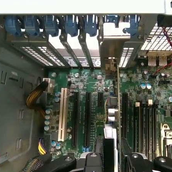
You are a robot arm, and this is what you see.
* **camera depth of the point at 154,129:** 23.6 cm.
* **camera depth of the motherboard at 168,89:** 24.5 cm.
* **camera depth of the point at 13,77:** 19.4 cm.
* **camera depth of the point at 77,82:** 26.9 cm.
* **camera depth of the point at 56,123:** 26.3 cm.
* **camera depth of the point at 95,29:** 15.0 cm.
